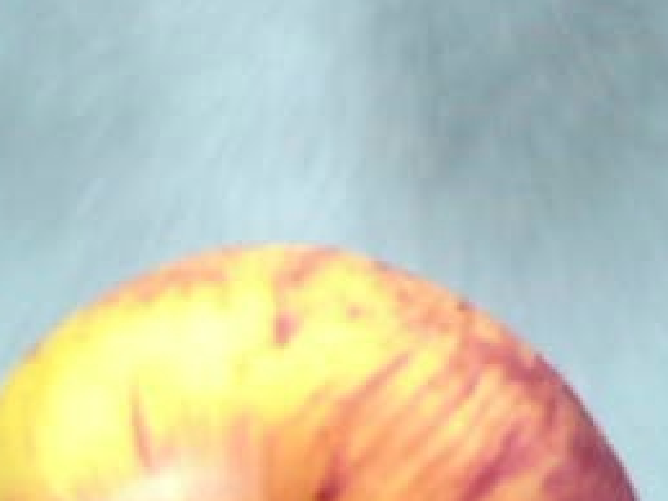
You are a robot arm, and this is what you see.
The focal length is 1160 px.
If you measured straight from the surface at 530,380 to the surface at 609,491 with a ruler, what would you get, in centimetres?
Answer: 1.1 cm
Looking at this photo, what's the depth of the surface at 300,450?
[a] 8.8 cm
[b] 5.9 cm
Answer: a
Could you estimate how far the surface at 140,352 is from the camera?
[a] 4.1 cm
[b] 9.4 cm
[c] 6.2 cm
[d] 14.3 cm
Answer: b
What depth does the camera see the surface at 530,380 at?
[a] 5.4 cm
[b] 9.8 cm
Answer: b
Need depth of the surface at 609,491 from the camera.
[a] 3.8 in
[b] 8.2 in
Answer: a
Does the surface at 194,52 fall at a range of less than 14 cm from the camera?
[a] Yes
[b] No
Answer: b
